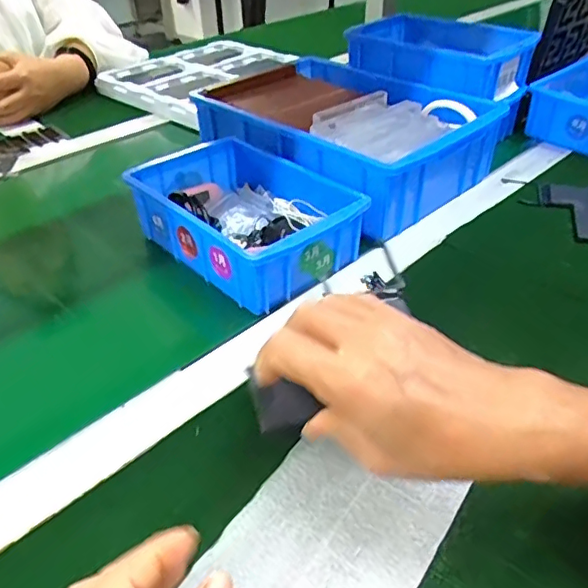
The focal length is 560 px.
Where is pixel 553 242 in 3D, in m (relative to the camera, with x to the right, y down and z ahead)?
(0.245, -0.049, 0.528)

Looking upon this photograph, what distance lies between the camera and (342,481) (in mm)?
329

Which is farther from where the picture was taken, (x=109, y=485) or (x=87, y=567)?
(x=109, y=485)

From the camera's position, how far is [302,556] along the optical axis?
293 mm

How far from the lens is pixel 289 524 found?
0.307 metres

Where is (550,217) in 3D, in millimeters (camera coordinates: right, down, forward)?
(260, -77, 566)

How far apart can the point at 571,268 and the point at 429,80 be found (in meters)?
0.272

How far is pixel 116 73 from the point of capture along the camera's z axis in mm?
889

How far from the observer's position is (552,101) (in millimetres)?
689

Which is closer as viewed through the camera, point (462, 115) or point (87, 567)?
point (87, 567)

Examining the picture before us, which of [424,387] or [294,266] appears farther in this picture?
[294,266]

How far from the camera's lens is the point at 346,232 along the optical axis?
1.552ft

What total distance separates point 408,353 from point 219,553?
0.148 metres

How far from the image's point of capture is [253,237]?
1.651 ft

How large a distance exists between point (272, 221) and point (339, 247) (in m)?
0.080

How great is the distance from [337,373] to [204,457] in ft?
0.439

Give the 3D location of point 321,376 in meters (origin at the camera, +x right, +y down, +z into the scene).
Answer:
(0.012, 0.037, 0.252)

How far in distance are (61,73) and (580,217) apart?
2.366 feet

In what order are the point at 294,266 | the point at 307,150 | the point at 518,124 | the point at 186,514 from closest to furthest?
the point at 186,514 < the point at 294,266 < the point at 307,150 < the point at 518,124

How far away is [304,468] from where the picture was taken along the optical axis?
0.336m

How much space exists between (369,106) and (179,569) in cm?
49.1

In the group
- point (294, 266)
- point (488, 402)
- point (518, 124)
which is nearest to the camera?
point (488, 402)

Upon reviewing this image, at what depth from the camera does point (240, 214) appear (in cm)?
53.3
